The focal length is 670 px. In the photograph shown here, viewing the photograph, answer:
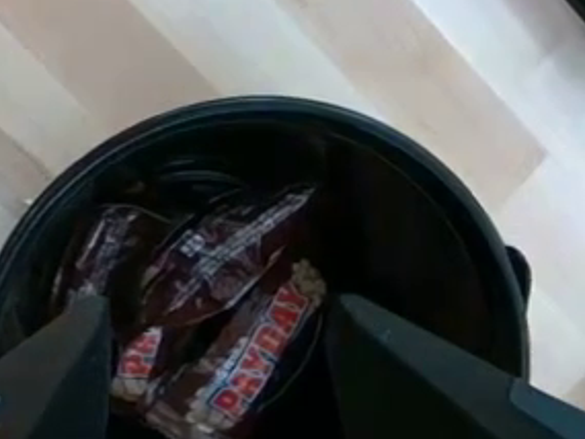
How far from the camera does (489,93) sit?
1.023 ft

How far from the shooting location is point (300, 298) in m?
0.263

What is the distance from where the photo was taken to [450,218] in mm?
193

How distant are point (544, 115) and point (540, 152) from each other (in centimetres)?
1.6

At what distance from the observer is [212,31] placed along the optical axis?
0.909 feet

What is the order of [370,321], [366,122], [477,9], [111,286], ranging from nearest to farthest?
[370,321]
[366,122]
[111,286]
[477,9]

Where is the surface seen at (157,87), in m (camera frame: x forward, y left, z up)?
(0.272, 0.056, 0.055)

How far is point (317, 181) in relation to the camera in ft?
0.767

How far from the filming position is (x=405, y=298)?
0.234 m

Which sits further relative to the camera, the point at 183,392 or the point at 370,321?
the point at 183,392

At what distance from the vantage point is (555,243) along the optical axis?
32.5 centimetres

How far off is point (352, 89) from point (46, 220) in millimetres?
172

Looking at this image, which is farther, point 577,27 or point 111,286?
point 577,27

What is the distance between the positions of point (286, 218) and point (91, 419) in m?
0.160

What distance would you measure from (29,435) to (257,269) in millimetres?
180

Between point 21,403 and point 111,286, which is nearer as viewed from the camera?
point 21,403

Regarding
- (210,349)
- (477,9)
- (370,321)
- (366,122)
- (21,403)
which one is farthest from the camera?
(477,9)

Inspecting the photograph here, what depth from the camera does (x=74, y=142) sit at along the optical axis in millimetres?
264

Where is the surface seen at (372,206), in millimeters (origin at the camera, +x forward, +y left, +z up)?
(222, -25, 4)

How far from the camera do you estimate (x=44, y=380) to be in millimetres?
71

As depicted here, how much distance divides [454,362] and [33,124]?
22.0 cm

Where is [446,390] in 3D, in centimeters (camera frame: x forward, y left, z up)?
(7.7, -1.6, -1.9)

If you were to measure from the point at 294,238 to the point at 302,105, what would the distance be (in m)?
0.089
